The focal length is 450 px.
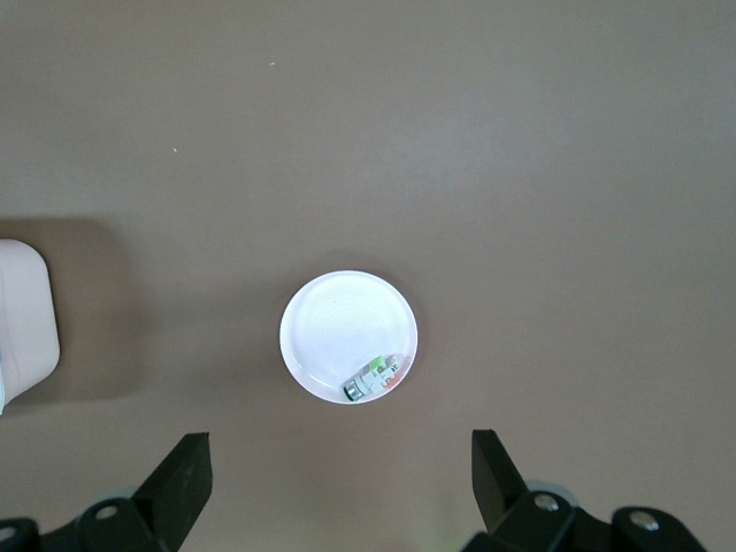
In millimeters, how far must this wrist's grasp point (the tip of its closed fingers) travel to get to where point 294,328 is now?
454

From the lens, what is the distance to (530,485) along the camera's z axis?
645mm

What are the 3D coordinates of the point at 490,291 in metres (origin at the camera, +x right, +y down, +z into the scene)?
(0.162, 0.019, 0.603)

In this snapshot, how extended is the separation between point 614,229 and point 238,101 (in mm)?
520

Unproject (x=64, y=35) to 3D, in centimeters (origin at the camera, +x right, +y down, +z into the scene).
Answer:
(-38.6, -30.7, 55.7)

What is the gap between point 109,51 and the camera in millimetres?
560

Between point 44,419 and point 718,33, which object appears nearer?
point 718,33

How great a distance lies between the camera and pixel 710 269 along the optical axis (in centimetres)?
59.5

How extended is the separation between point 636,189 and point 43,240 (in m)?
0.796

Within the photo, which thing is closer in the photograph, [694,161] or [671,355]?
[694,161]

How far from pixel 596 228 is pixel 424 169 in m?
0.241

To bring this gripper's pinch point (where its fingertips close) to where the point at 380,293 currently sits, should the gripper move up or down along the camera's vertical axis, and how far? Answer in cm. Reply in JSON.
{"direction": "up", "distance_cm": 3.8}

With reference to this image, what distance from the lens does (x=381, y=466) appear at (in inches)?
25.27

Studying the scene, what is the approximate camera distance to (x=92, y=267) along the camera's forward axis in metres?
0.602

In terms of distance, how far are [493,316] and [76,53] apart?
641 mm

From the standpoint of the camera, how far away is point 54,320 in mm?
608

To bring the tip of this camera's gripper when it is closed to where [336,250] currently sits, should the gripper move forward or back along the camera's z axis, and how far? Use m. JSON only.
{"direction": "forward", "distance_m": 0.433}

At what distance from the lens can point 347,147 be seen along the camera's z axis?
0.576m

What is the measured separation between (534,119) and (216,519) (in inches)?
28.34

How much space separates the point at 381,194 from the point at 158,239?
0.305 m

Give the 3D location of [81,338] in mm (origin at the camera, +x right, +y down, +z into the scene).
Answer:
(-405, 85, 617)

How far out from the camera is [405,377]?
0.621 meters

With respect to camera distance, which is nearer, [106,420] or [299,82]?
[299,82]

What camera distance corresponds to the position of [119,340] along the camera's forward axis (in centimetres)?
61.7

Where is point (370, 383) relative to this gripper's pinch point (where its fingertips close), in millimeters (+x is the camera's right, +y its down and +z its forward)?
(11, 79, 422)
